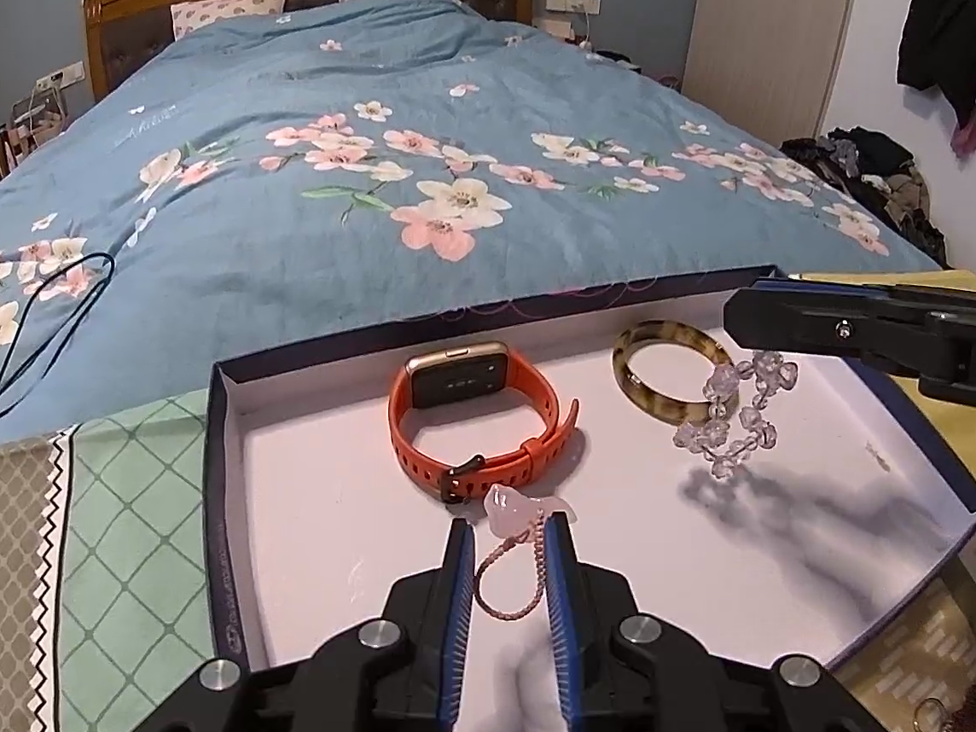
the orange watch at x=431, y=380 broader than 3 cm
yes
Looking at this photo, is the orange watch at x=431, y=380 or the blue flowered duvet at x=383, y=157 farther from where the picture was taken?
blue flowered duvet
